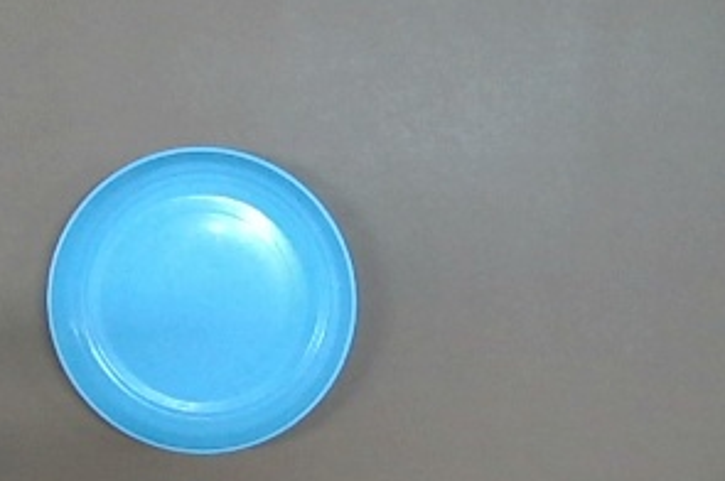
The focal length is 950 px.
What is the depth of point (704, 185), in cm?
62.0
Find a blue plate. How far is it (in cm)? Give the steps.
Location: (200, 300)
Edges: (47, 300), (357, 300)
Span in the image = 357 - 47 = 310 px
Physical span: about 19.8 cm
Distance from the camera = focal length * physical span / span in the image = 950 * 19.8 / 310 = 60.7 cm
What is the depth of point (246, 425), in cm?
62.2
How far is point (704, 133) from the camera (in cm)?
61.7
